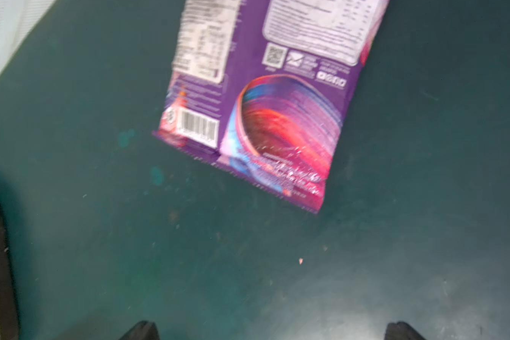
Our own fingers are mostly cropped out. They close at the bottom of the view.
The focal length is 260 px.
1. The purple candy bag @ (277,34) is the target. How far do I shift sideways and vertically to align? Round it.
right by 0 cm, up by 10 cm
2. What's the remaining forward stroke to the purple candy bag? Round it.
11 cm
